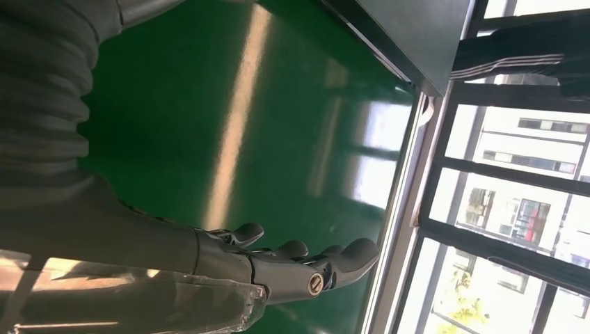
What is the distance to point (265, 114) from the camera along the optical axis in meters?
0.369

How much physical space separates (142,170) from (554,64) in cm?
176.7

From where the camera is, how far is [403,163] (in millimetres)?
662

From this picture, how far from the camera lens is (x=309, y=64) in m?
0.405

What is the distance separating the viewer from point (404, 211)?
2.152 meters

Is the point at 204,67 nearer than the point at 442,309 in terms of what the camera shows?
Yes

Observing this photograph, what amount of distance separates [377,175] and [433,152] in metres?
1.855

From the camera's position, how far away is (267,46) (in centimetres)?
35.0

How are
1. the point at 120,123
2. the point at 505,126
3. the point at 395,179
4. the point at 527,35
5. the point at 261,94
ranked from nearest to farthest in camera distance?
1. the point at 120,123
2. the point at 261,94
3. the point at 395,179
4. the point at 527,35
5. the point at 505,126

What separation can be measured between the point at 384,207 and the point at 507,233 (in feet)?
6.223

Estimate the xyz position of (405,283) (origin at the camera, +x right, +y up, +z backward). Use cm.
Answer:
(80.8, -81.8, -216.5)

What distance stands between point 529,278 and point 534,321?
25.2cm

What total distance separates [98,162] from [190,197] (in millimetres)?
95

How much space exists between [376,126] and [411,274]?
1.983 meters

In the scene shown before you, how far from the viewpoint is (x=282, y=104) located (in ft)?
1.259

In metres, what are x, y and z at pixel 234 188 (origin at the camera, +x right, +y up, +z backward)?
(-0.071, -0.021, -0.358)

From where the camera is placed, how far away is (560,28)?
1.335 metres

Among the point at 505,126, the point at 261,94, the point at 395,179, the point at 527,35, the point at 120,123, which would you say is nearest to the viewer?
the point at 120,123

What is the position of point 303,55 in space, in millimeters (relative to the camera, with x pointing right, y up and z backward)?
(12, 152, -392)

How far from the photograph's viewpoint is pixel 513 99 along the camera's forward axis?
1.991 m

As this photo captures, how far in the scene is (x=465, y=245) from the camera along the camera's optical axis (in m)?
2.077
